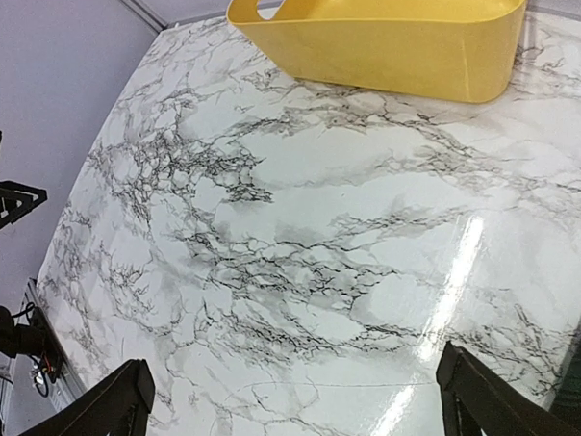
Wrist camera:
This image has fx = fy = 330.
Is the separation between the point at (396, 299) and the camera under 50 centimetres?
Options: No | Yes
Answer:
Yes
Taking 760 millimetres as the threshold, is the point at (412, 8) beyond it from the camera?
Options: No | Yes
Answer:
No
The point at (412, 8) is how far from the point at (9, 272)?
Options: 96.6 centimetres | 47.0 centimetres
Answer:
96.6 centimetres
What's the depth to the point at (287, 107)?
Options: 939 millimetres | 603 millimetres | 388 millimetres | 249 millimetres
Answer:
388 millimetres
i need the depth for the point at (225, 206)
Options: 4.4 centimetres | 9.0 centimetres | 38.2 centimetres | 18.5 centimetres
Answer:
38.2 centimetres
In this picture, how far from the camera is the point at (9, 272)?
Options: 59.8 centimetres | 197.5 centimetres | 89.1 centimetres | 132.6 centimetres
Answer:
59.8 centimetres
